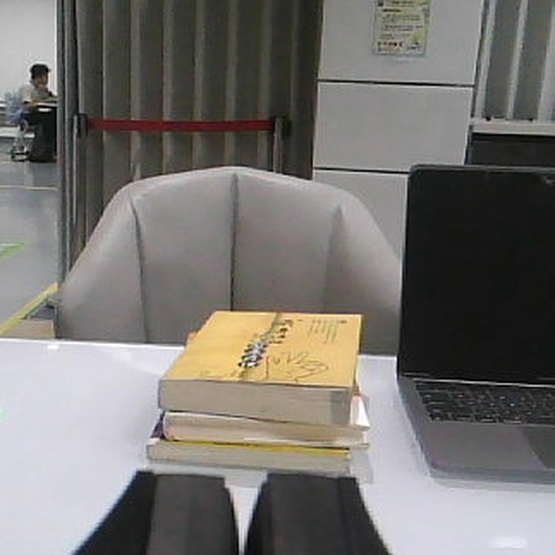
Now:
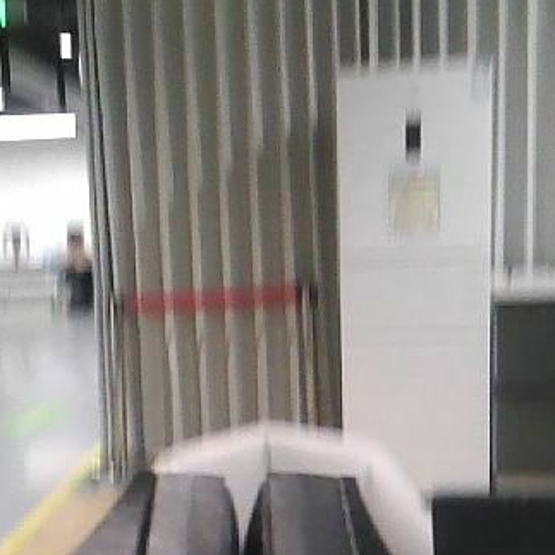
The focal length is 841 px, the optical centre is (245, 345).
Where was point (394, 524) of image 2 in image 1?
[359, 261]
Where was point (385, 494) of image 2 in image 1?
[353, 231]
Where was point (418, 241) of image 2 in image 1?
[401, 64]
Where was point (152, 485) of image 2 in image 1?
on the gripper
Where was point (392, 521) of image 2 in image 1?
[358, 258]
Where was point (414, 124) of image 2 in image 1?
out of view
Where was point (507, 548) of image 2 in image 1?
[482, 230]
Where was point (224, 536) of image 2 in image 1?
on the gripper
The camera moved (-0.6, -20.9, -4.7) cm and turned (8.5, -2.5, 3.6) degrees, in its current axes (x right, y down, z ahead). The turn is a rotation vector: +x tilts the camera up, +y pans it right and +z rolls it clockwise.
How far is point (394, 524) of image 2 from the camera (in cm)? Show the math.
In image 1: (359, 261)
Lens distortion: small
Corrected for the turn = (359, 261) rotated by (-8.5, 2.5, -3.6) degrees = (394, 378)
Disparity in y = 378 - 524 = -146 px
Pixels from centre = 378 - 345 = 33 px
Depth = (focal length × move down - pixels from centre × move ahead) / disparity = (841 × (-20.9) - 33 × (-4.7)) / (-146) = (-17576.9 - (-155.1)) / (-146) = -17421.8 / (-146) = 119.3 cm
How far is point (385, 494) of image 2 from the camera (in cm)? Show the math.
In image 1: (353, 231)
Lens distortion: small
Corrected for the turn = (353, 231) rotated by (-8.5, 2.5, -3.6) degrees = (386, 348)
Disparity in y = 348 - 494 = -146 px
Pixels from centre = 348 - 345 = 3 px
Depth = (focal length × move down - pixels from centre × move ahead) / disparity = (841 × (-20.9) - 3 × (-4.7)) / (-146) = (-17576.9 - (-14.1)) / (-146) = -17562.8 / (-146) = 120.3 cm
